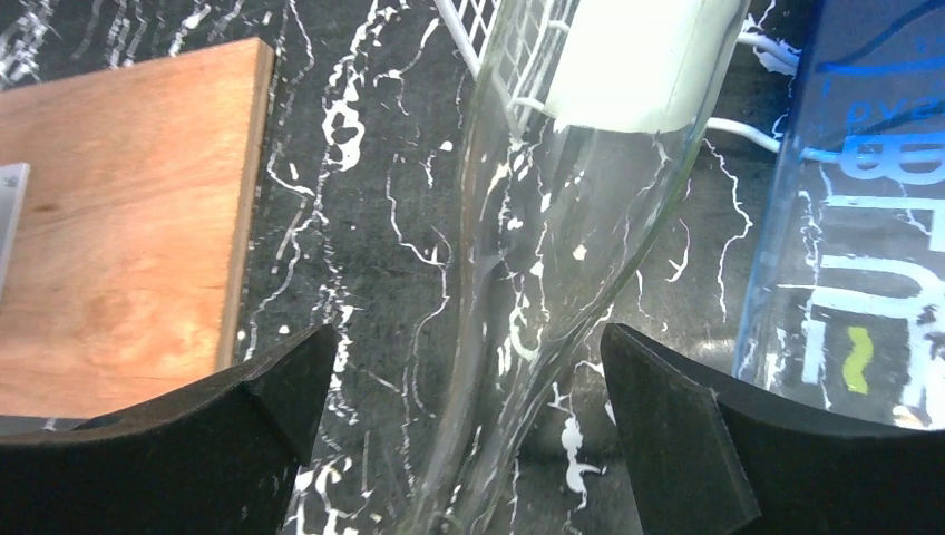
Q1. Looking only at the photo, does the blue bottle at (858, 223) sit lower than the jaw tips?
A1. No.

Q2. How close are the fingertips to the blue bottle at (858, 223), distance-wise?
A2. 15.8 centimeters.

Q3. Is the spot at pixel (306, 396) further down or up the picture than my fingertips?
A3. Down.

